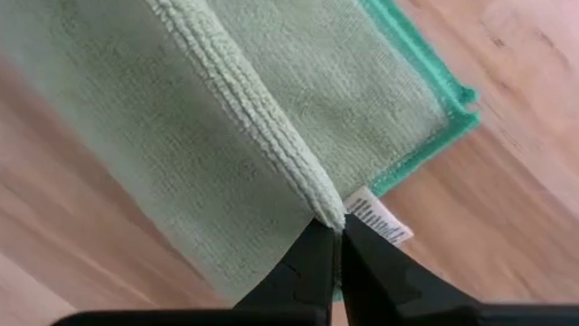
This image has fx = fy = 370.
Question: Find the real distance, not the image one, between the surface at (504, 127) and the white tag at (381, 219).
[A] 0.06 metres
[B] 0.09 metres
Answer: [A]

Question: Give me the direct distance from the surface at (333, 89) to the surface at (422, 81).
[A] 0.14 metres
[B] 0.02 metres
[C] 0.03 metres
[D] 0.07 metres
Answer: [C]

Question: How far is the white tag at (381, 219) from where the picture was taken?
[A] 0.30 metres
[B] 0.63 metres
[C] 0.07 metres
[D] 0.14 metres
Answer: [D]

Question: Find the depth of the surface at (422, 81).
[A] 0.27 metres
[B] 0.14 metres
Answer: [B]

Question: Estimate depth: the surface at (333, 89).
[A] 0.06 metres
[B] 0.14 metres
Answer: [B]

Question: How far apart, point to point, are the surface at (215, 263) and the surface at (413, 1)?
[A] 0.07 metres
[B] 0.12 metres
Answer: [B]

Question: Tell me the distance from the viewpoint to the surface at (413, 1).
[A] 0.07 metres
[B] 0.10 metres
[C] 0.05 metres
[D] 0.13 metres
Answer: [D]

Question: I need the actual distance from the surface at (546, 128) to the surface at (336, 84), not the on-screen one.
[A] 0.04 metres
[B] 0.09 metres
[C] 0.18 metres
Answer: [B]

